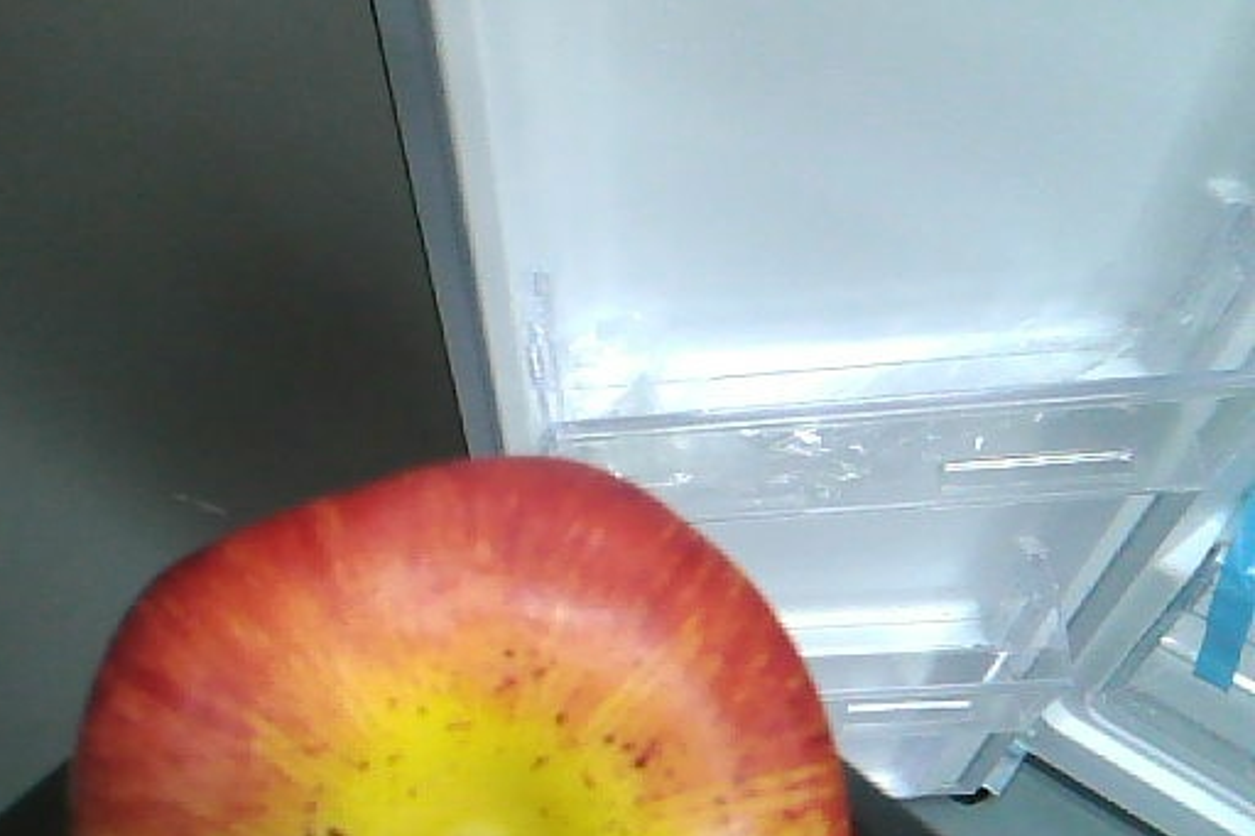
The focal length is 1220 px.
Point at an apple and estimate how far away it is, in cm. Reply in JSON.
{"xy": [462, 834], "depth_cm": 8.7}
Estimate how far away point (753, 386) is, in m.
0.544
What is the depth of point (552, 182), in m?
0.444
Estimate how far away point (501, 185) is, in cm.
42.5
